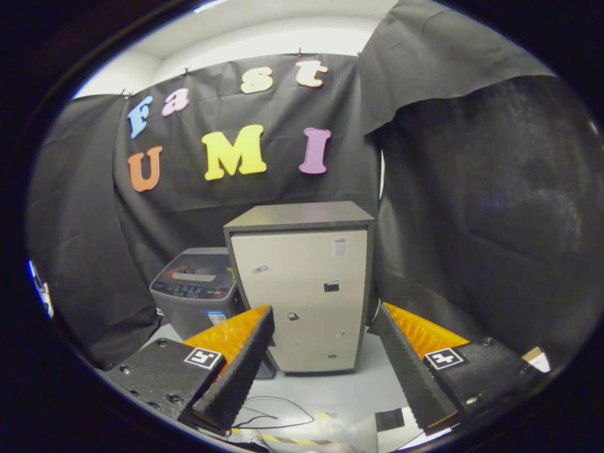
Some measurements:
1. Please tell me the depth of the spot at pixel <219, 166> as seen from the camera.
908 millimeters
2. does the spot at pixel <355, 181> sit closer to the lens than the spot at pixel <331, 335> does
no
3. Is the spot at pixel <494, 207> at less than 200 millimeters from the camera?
no
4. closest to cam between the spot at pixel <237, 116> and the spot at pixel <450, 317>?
the spot at pixel <450, 317>
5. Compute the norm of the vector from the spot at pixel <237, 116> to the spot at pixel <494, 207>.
1114 millimeters
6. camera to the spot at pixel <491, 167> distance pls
293 millimeters
